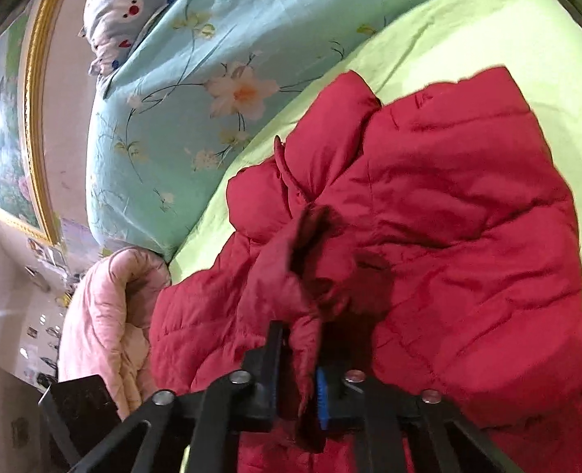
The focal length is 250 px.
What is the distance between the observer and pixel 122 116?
1.081 ft

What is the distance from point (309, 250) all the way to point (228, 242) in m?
0.28

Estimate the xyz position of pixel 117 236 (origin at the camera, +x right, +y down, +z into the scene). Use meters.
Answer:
(-0.504, -0.014, 0.612)

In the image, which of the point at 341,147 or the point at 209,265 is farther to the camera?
the point at 209,265

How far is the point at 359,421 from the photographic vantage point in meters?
0.06

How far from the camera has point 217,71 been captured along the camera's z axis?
0.933 feet

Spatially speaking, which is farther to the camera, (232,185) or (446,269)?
(232,185)

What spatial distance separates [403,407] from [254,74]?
376 mm

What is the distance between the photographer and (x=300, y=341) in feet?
0.32

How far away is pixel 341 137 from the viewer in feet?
0.73

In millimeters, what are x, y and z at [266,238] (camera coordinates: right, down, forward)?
(-30, 3, 310)

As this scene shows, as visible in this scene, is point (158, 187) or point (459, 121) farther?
point (158, 187)

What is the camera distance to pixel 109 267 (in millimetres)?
561

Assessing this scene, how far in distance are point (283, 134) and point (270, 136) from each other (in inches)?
0.95

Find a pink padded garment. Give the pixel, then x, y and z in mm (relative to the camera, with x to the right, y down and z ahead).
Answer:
[104,309], at (-498, 179, 517)

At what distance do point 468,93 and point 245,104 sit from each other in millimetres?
319

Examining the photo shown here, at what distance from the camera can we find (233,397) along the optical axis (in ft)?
0.21

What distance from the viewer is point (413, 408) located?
0.193 feet
